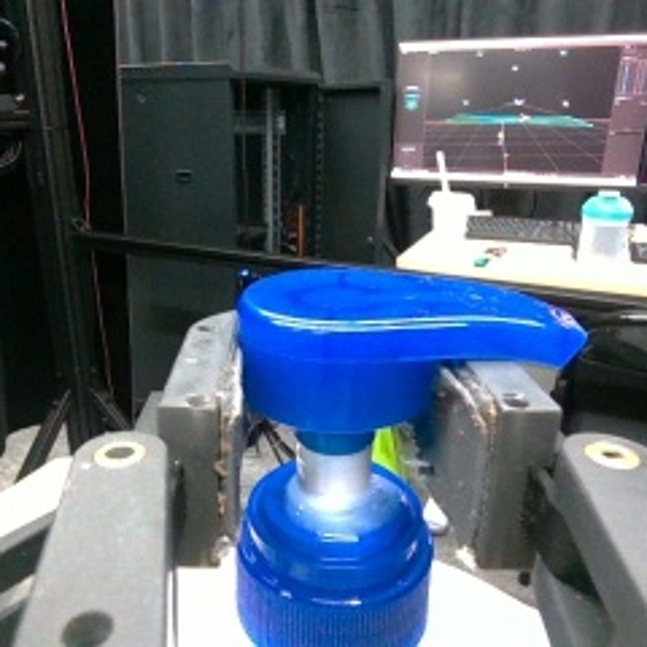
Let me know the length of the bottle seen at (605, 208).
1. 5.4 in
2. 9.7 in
1. 5.4 in
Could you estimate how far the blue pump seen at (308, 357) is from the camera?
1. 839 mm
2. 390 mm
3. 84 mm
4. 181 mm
3. 84 mm
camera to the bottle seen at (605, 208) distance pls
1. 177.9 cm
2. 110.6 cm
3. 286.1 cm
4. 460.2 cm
2. 110.6 cm
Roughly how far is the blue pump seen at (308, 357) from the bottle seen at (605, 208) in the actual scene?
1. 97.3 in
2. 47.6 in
2. 47.6 in
